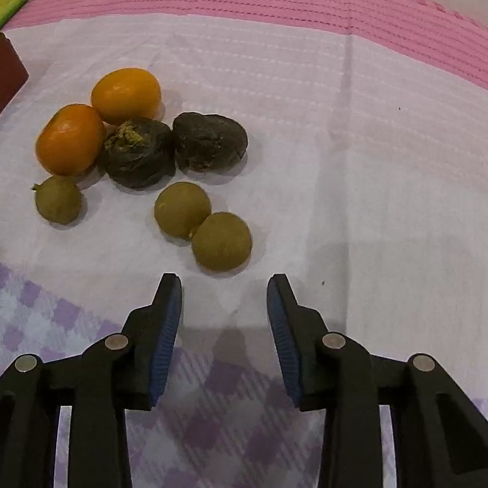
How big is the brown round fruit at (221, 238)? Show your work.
True size ≈ 2.4 cm
Endpoints: (221, 212), (221, 271)
Size in the image = 271 - 212 = 59 px
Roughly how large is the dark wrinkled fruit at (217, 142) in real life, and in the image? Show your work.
True size ≈ 3.5 cm
Endpoints: (173, 142), (247, 142)
Size in the image = 247 - 173 = 74 px
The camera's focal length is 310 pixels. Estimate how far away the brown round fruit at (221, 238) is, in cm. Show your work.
Distance = focal length · true size / size in the image = 310 · 2.4 / 59 = 12.6 cm
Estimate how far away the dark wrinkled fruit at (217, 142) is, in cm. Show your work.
Distance = focal length · true size / size in the image = 310 · 3.5 / 74 = 14.7 cm
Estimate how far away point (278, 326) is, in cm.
9.6
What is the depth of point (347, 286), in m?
0.13
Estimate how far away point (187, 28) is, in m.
0.23
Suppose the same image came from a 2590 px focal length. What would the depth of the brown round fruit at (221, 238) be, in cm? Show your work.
Distance = focal length · true size / size in the image = 2590 · 2.4 / 59 = 105.4 cm
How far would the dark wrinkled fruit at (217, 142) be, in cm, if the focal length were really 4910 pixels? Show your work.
Distance = focal length · true size / size in the image = 4910 · 3.5 / 74 = 232.2 cm
